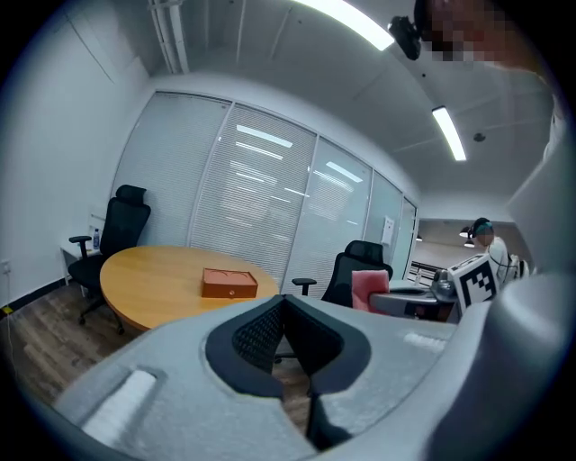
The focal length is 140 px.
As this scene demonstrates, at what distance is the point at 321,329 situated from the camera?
0.212 ft

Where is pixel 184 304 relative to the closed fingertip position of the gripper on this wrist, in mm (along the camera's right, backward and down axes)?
(-383, -284, 227)

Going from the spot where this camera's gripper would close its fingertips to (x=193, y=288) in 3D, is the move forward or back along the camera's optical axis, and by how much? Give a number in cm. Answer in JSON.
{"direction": "forward", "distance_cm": 40.6}

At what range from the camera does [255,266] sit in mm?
1113

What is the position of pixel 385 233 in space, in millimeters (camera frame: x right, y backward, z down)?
(1821, -2180, 88)

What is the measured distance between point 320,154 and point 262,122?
0.829 metres

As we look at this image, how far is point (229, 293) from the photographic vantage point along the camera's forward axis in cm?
54.6

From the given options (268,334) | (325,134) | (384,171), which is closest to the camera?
(268,334)

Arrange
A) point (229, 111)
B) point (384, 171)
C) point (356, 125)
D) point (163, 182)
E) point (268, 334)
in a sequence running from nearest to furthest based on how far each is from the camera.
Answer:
point (268, 334), point (163, 182), point (229, 111), point (356, 125), point (384, 171)

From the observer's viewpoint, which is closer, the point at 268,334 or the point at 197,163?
the point at 268,334

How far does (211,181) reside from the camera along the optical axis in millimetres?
1245

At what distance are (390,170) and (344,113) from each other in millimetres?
1387

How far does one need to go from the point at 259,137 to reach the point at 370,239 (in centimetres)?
217.9

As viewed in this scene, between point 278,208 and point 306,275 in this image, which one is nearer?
point 278,208

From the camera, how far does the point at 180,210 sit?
1.172 meters

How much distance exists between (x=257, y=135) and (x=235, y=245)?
1255 mm

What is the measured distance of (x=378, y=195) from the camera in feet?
6.717

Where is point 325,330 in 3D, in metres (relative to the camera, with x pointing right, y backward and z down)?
(0.021, -0.062, 0.056)

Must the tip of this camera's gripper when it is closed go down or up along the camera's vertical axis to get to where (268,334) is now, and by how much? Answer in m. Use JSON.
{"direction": "down", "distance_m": 0.020}

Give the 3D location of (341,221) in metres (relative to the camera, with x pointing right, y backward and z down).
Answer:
(0.755, -1.790, -0.096)

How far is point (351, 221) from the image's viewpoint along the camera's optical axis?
1.851 meters

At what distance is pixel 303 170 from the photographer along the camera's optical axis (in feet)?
5.131

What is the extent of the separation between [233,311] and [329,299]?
4.323 ft

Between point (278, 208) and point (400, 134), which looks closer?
point (278, 208)

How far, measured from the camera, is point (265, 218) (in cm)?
145.4

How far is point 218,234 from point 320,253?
1.234m

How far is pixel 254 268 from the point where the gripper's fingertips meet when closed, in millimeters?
1002
